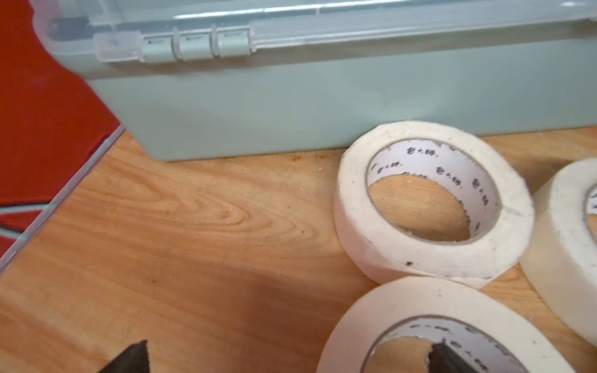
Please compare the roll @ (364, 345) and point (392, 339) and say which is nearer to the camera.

the roll @ (364, 345)

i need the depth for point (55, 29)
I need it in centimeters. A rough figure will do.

14 centimeters

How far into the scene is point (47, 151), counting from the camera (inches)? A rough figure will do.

10 inches

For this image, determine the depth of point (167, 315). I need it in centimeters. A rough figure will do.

17 centimeters

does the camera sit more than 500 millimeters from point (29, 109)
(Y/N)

N

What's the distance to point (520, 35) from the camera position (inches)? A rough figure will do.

7 inches

